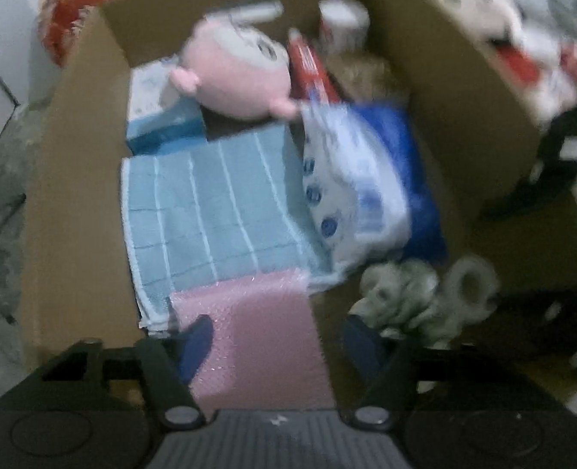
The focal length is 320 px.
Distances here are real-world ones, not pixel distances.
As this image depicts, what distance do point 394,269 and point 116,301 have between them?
0.177 m

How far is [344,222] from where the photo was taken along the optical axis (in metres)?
0.211

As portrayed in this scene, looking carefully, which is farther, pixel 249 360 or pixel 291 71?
pixel 291 71

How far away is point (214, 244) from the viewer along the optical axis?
0.693 ft

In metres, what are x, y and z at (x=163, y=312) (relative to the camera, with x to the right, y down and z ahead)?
(-0.084, 0.052, 0.202)

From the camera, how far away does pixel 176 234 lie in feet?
0.699

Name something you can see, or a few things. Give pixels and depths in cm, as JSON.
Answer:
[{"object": "pink sponge cloth", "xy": [257, 332], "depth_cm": 18.7}]

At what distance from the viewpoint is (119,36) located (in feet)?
0.807

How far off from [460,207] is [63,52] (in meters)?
1.088

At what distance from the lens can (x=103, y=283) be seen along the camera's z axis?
6.84 inches

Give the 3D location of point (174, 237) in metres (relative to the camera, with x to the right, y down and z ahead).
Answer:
(-0.078, 0.002, 0.213)

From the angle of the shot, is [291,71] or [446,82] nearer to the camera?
[446,82]

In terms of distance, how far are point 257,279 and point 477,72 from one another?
22.0cm

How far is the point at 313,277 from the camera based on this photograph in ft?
0.685

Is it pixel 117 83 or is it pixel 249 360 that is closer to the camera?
pixel 249 360

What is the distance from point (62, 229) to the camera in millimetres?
144

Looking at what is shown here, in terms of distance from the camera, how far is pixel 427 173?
0.267 meters

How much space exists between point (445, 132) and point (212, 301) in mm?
231
